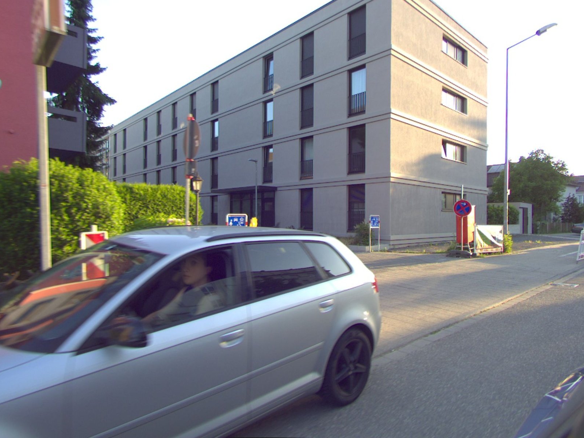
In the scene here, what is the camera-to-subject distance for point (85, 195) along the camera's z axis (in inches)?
229

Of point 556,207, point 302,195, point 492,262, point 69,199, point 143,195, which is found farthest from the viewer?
point 556,207

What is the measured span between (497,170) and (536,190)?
483 inches

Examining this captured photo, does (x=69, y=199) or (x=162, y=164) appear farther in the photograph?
(x=162, y=164)

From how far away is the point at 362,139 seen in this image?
73.9ft

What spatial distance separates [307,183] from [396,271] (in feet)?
38.6

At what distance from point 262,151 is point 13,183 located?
62.6 feet

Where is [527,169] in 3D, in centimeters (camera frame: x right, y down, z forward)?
(2581, -524, 4176)

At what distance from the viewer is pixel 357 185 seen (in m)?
18.8

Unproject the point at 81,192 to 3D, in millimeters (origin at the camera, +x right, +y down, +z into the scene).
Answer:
(-3513, -425, 5816)

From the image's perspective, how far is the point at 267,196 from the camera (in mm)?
25826

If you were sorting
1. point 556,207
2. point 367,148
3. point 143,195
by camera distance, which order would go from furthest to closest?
point 556,207
point 367,148
point 143,195

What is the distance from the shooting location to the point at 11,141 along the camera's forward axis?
9527 millimetres

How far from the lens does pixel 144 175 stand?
38509 mm

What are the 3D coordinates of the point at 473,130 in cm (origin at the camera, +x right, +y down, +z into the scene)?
(1139, -537, 2368)

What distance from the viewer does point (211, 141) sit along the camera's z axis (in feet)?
93.7

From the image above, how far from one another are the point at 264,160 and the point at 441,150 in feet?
34.9

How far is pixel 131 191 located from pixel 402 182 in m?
13.2

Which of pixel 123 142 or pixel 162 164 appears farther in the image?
pixel 123 142

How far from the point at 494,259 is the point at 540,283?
397 centimetres

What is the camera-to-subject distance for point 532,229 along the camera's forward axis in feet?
108

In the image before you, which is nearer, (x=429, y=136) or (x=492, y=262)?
(x=492, y=262)

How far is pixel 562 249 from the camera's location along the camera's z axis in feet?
55.0
